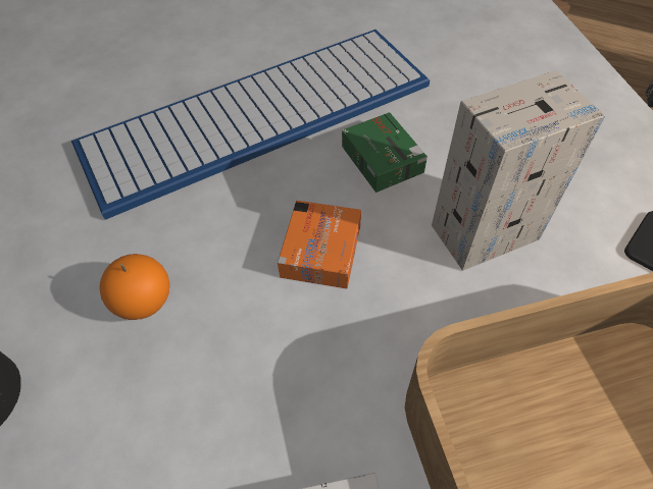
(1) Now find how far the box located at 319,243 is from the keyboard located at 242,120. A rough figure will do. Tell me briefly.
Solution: 215mm
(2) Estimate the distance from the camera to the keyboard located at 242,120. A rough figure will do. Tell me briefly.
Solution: Looks like 653mm.
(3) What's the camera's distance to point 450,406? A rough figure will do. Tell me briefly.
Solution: Depth: 463mm.
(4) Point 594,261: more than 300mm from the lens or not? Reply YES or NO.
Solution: YES.
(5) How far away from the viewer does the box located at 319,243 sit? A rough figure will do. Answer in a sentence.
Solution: The camera is 531mm from the box located at 319,243.
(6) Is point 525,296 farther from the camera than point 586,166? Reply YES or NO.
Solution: NO.
